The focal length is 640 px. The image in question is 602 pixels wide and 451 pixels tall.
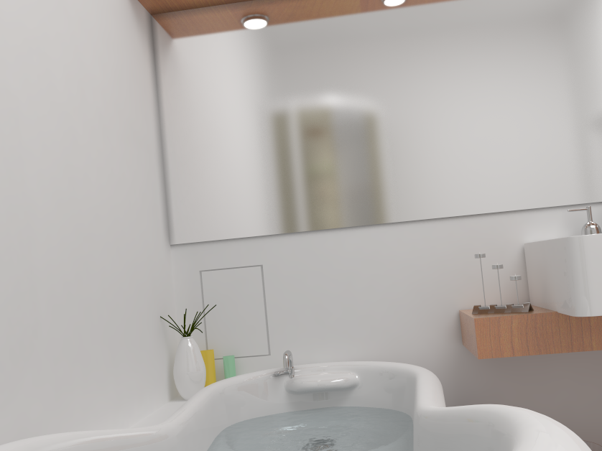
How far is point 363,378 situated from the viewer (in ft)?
7.01

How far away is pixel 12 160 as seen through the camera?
1391mm

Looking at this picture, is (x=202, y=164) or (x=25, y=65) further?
(x=202, y=164)

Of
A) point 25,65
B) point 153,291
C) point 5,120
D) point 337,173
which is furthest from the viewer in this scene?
point 337,173

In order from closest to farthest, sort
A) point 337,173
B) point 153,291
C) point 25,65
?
point 25,65, point 153,291, point 337,173

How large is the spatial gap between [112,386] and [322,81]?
51.0 inches

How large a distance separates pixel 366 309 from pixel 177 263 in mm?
723

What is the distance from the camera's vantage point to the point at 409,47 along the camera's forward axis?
233 centimetres

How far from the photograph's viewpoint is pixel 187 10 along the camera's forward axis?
8.01 ft

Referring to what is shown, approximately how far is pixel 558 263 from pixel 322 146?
3.06 ft

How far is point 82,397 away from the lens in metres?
1.59

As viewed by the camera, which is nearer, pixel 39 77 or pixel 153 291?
pixel 39 77

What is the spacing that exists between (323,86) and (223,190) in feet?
1.75

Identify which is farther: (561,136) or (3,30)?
(561,136)

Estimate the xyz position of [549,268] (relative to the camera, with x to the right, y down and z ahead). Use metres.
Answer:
(0.75, 0.13, 1.93)

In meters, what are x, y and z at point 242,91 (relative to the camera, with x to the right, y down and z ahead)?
(-0.22, -0.50, 2.40)

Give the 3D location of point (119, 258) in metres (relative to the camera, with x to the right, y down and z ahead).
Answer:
(-0.54, 0.10, 1.91)

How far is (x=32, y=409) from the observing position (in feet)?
4.46

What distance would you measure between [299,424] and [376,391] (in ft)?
1.01

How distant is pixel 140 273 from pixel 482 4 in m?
1.53

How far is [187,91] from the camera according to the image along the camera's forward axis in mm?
2423

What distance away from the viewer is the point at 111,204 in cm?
190

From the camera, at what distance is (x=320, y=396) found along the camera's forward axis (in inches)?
85.5
